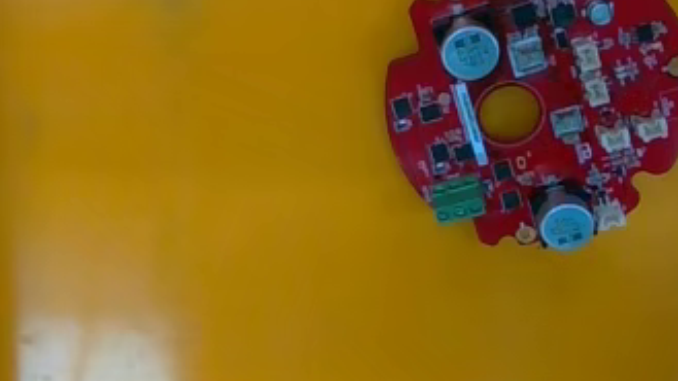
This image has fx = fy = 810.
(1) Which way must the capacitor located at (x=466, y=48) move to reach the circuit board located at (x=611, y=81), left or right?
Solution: Right.
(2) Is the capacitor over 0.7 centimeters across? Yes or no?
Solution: Yes.
